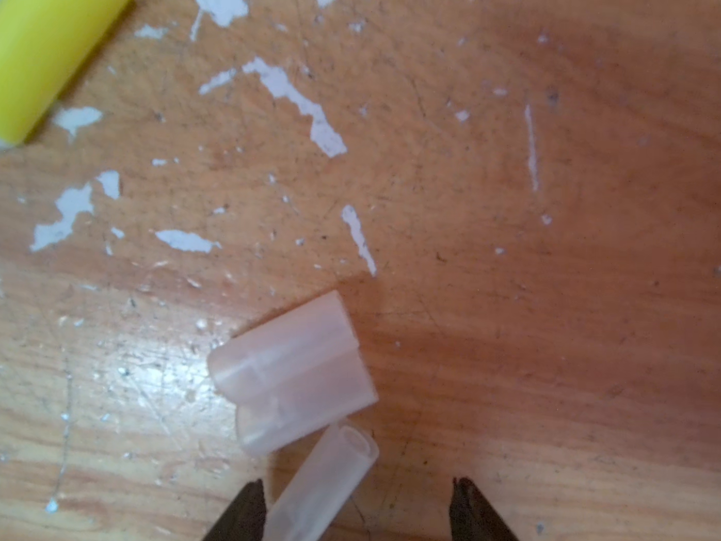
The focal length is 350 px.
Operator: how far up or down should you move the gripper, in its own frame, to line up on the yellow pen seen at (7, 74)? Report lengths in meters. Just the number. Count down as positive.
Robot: -0.09
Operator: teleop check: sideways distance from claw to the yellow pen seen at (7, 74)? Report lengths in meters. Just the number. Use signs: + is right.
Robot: -0.08
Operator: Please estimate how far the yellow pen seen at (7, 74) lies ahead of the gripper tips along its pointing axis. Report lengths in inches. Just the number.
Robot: 1
